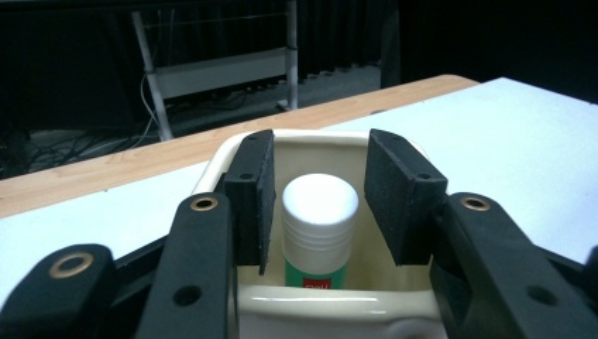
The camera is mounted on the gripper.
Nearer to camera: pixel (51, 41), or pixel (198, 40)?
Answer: Going with pixel (51, 41).
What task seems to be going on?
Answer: Gripping a white-capped glue stick or bottle
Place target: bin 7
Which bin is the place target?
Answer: Bin 7
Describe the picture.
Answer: A black two-fingered gripper is open around a white-capped green container standing in a cream-coloured dish on a white table.
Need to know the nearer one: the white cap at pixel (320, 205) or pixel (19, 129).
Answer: The white cap at pixel (320, 205) is nearer the lens.
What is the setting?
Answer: A white tabletop with a wooden edge, in a room with dark curtains behind it.
